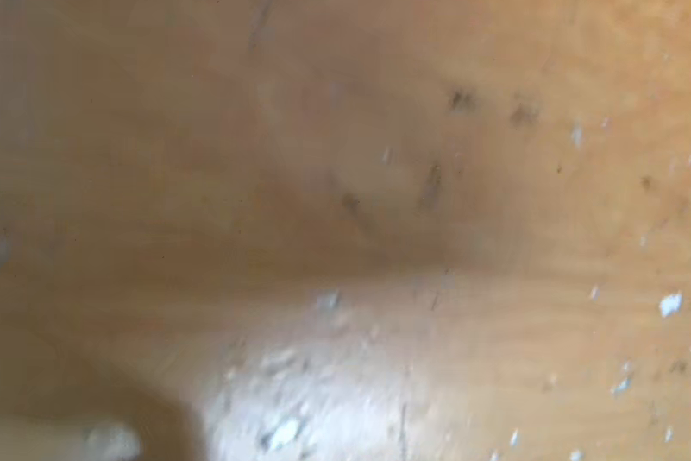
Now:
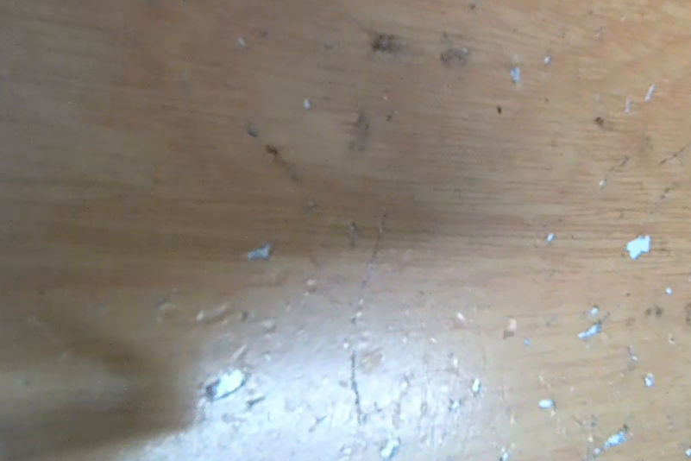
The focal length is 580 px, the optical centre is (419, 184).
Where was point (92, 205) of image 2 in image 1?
[171, 250]
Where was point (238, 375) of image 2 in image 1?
[293, 426]
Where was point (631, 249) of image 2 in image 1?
[664, 306]
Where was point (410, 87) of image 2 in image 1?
[481, 143]
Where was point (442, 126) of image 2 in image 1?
[506, 182]
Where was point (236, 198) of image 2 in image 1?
[310, 248]
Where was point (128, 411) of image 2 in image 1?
out of view
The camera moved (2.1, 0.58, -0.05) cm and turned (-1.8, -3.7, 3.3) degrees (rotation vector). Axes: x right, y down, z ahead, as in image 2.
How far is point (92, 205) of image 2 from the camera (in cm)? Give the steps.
Same point in image 1: (171, 250)
Lens distortion: small
Without the rotation = (171, 250) rotated by (1.8, 3.7, -3.3) degrees = (218, 243)
Disparity in x = 218 − 92 = 126 px
Pixels from centre = 218 − 419 = -201 px
Depth = (focal length × move right − pixels from centre × move ahead) / disparity = (580 × 2.1 − (-201) × (-0.05)) / 126 = (1218 − 10.05) / 126 = 1207.95 / 126 = 9.6 cm
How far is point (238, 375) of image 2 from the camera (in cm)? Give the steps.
Same point in image 1: (293, 426)
Lens distortion: small, but non-square pixels can throw off triangulation
Depth by eye ≈ 11.3 cm
